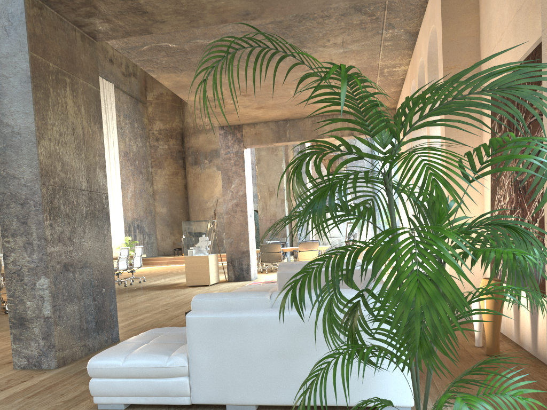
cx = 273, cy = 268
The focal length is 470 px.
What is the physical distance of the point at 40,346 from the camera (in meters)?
4.19

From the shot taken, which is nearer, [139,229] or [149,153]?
[139,229]

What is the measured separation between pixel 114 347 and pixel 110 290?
1986 mm

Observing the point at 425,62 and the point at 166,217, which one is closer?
the point at 425,62

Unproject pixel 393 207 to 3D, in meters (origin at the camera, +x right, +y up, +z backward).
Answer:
(0.45, 0.23, -1.77)

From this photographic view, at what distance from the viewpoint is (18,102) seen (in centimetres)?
405

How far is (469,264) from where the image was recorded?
5.14m

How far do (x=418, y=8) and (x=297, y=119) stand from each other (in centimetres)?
542

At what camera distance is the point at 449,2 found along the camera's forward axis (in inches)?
196

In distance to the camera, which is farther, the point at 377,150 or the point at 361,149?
the point at 361,149

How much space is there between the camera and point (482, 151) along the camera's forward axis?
5031mm

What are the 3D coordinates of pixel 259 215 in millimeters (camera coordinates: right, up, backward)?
(-562, 2084, -18625)

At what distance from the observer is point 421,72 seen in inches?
274

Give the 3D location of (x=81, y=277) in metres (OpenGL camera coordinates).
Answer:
(-1.88, -0.09, -4.61)

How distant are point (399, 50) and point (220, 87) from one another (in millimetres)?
6375

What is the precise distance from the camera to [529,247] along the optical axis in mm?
1480

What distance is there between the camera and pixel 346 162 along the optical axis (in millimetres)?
1807

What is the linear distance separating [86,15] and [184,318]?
12.3 ft

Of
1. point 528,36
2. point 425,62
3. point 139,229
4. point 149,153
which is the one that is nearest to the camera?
point 528,36

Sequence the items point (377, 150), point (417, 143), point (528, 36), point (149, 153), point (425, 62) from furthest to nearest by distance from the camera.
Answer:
1. point (149, 153)
2. point (417, 143)
3. point (425, 62)
4. point (528, 36)
5. point (377, 150)

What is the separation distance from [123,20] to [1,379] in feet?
11.5

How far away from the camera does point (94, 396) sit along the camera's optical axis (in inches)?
121

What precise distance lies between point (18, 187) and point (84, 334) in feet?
4.90
